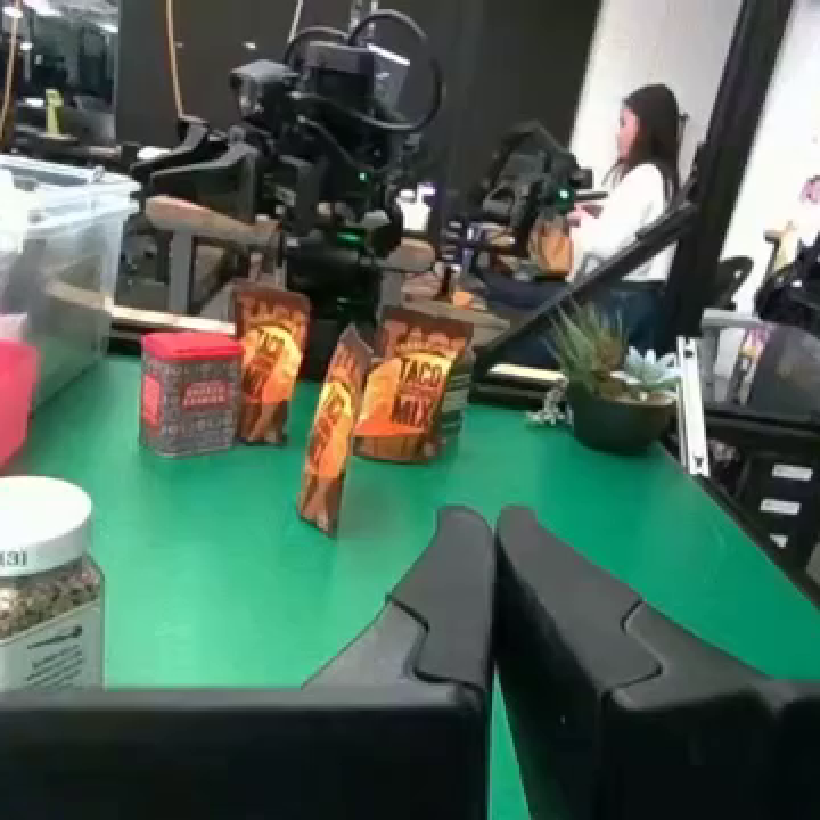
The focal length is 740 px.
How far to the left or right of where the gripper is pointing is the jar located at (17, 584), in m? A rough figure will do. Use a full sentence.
Lining my fingers up with the jar located at (17, 584) takes a sideways move of 0.15 meters left.
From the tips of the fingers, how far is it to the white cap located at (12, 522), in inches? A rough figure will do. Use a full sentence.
The distance from the fingertips to the white cap located at (12, 522) is 8 inches.
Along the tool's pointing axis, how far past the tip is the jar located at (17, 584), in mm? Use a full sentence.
The along-axis distance from the fingertips to the jar located at (17, 584) works out to 118 millimeters.
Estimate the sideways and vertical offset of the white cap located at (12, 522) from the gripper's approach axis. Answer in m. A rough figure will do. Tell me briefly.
Go 0.15 meters left and 0.07 meters down.
